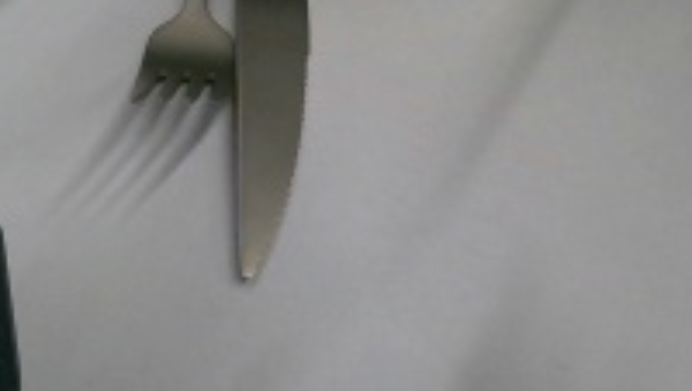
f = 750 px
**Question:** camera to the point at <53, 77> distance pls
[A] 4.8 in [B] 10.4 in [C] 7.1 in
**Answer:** C

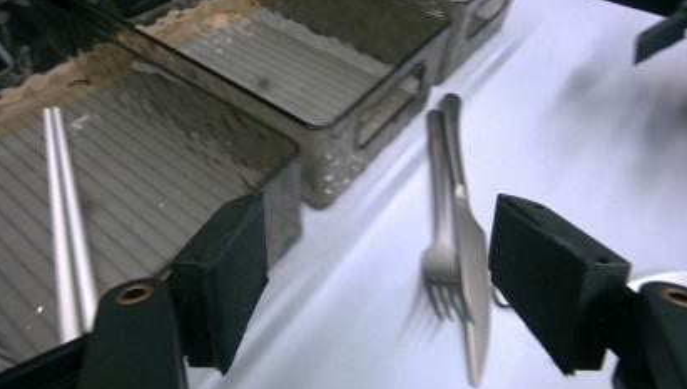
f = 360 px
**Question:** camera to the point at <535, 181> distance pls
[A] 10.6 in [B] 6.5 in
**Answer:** A

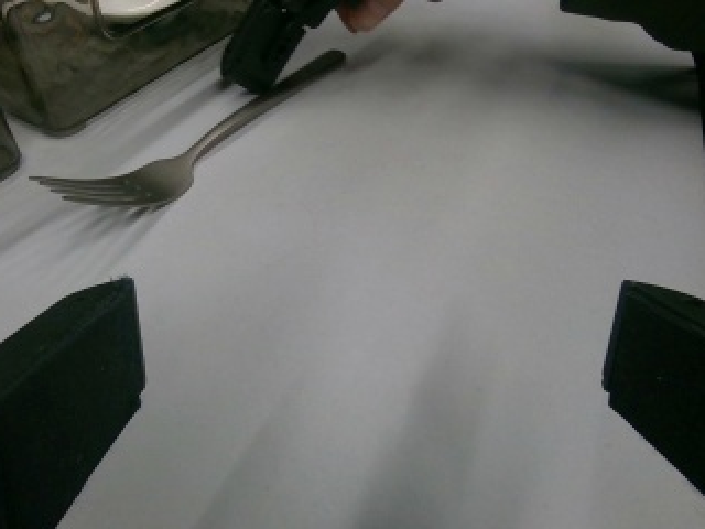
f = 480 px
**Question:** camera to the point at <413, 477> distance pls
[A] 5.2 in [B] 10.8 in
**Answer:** A

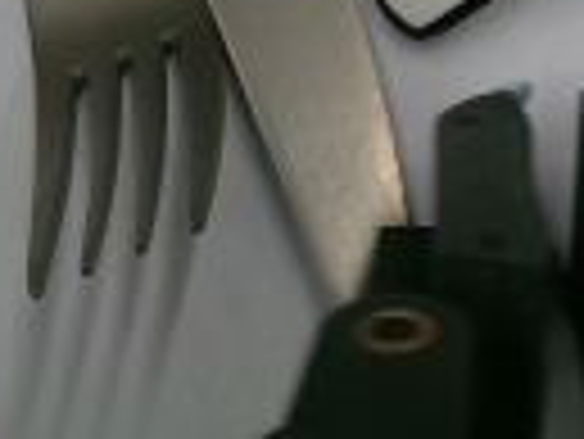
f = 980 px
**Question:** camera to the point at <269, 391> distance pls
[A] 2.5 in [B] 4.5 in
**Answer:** B

